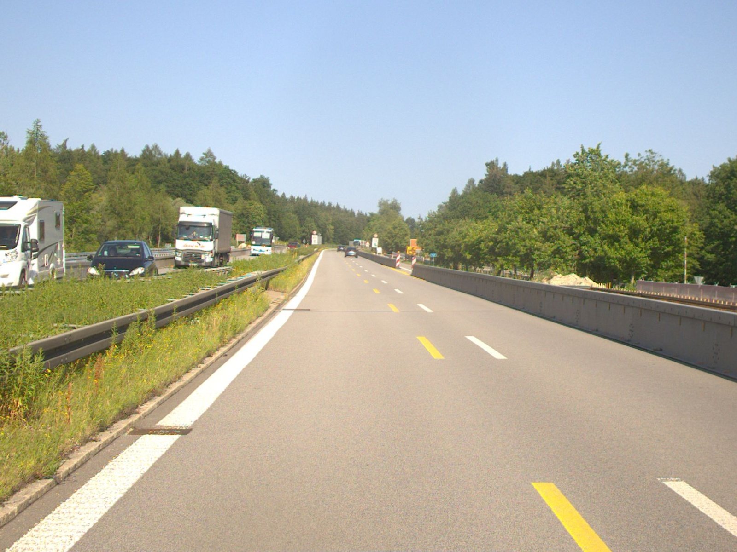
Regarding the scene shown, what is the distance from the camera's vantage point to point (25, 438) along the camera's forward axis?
1053 centimetres

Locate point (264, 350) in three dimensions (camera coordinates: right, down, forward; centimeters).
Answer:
(-159, 113, 2412)

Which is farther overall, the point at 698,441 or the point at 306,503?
the point at 698,441

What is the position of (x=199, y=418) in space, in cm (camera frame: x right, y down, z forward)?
(-153, 128, 1432)

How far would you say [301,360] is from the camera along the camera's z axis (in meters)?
21.6

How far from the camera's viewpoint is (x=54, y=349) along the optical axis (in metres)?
12.1

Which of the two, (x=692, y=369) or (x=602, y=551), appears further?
(x=692, y=369)

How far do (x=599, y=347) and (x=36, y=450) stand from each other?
15682 millimetres

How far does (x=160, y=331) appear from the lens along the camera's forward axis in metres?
18.6

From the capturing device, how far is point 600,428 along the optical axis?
45.0 ft

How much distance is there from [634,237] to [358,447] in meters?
56.8

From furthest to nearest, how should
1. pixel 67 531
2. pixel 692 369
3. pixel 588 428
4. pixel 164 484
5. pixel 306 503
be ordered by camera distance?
pixel 692 369, pixel 588 428, pixel 164 484, pixel 306 503, pixel 67 531

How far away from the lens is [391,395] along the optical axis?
16.8m

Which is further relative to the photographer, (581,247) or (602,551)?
(581,247)

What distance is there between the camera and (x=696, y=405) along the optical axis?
1580 cm

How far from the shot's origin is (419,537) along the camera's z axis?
8493 mm

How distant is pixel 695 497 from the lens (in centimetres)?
987

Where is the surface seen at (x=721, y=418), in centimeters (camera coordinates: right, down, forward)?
(325, 131, 1452)

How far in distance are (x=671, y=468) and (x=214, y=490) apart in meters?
3.36

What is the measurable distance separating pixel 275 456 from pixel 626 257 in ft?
188

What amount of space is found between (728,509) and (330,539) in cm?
255

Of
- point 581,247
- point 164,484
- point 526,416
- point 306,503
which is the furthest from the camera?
point 581,247

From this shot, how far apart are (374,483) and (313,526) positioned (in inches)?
60.2
